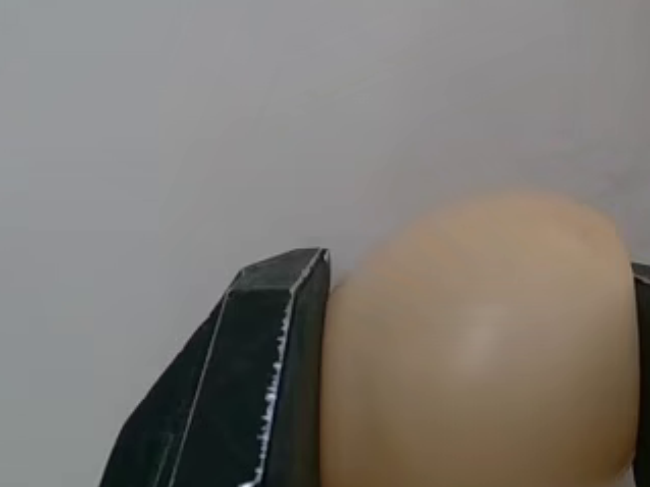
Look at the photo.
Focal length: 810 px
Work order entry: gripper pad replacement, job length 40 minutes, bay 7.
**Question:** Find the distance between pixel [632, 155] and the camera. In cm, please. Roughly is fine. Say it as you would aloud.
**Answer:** Twelve centimetres.

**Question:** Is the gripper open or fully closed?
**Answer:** It is partly open, with its jaws on either side of an object.

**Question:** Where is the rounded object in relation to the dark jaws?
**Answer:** It is between the two dark jaws.

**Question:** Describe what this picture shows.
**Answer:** A smooth, rounded tan object that looks like an egg sits between two dark gripper jaws against a plain grey background.

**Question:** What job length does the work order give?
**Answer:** 40 minutes

